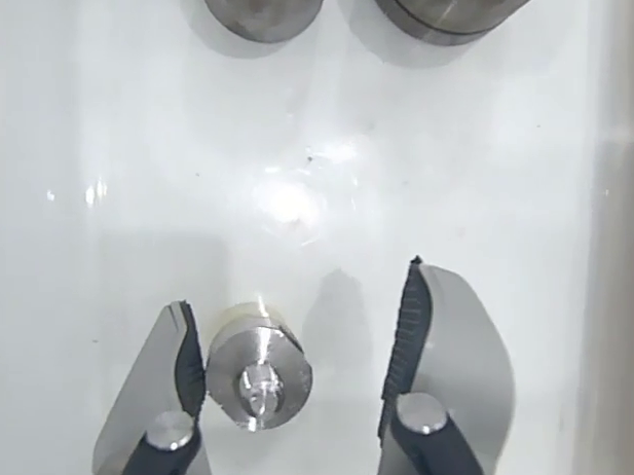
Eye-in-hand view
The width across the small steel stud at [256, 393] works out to 0.027m.
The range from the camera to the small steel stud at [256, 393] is 0.111m.
